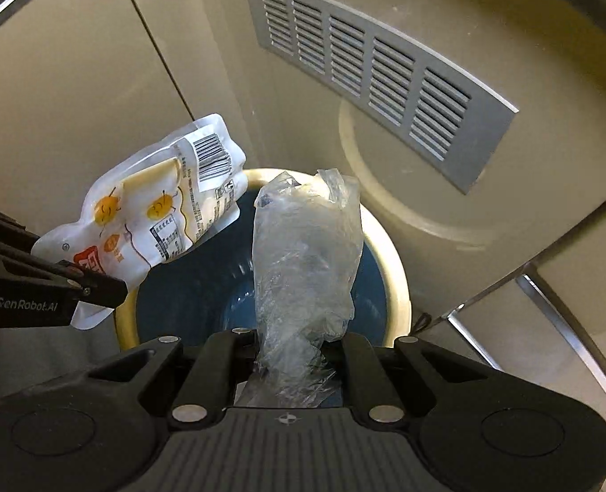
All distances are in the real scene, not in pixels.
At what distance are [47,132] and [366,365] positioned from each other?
0.385 meters

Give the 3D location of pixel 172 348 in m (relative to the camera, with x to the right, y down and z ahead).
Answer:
(-0.036, 0.029, 0.086)

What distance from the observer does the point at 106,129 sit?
1.090 ft

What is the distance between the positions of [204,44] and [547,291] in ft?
1.476

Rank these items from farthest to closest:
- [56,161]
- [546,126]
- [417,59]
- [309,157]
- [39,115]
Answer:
[309,157]
[56,161]
[39,115]
[417,59]
[546,126]

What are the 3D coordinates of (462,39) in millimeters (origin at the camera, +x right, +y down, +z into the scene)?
(92, -116, 147)

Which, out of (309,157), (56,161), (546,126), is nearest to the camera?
(546,126)

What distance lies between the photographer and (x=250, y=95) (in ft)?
1.530

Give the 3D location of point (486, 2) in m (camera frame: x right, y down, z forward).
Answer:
(0.093, -0.121, 0.114)

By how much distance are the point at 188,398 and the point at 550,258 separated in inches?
9.96

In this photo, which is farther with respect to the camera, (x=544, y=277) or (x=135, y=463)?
(x=544, y=277)

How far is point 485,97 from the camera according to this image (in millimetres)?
165

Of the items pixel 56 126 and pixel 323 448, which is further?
pixel 56 126

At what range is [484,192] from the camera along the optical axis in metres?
0.228

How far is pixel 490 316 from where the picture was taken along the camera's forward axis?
0.343m

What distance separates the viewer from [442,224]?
31.3cm

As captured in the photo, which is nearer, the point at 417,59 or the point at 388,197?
the point at 417,59

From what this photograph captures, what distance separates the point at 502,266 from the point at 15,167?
0.515 metres

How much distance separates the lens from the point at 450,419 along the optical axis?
53 millimetres

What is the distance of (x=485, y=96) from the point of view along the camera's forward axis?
0.165 m

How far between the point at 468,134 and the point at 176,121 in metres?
0.364

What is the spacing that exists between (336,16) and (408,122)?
10.2 cm

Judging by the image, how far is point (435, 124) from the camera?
0.222 m
